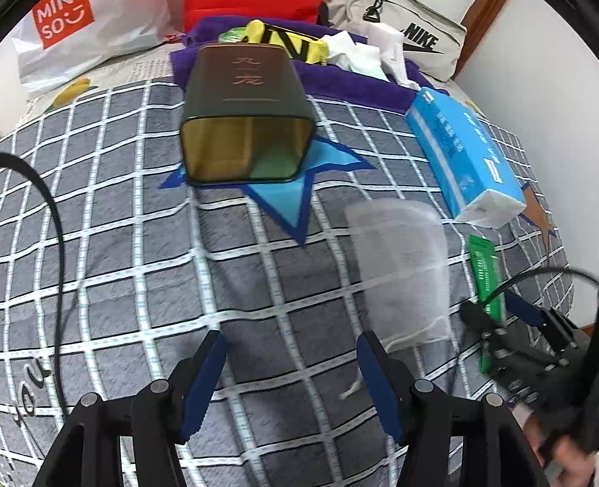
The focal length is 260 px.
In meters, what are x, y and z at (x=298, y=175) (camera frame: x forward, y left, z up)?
(0.187, 0.001, 0.051)

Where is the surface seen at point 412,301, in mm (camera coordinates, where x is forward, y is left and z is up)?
(165, -79, -39)

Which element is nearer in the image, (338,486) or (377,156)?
(338,486)

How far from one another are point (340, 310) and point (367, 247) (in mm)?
48

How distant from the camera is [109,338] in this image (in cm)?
11.0

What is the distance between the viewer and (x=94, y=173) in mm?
152

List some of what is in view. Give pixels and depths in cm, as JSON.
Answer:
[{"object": "blue tissue pack", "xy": [463, 155], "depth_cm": 19.4}, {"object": "dark green tin", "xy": [249, 117], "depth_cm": 12.8}, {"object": "green packet", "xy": [485, 267], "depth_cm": 20.1}, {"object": "pouch", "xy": [400, 264], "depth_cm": 17.3}, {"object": "purple towel", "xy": [349, 88], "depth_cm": 24.3}]

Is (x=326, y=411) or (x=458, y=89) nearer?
(x=326, y=411)

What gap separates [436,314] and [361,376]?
7.7cm

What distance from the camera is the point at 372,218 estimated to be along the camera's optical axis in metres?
0.182

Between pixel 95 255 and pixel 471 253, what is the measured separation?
30.1 cm

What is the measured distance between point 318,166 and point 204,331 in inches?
5.75

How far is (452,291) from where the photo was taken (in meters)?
0.182

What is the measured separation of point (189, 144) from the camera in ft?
0.443

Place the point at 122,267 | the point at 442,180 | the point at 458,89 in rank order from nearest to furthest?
the point at 122,267, the point at 442,180, the point at 458,89

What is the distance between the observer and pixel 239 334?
0.125 m

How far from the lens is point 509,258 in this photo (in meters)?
0.223

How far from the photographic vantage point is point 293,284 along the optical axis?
0.151 meters
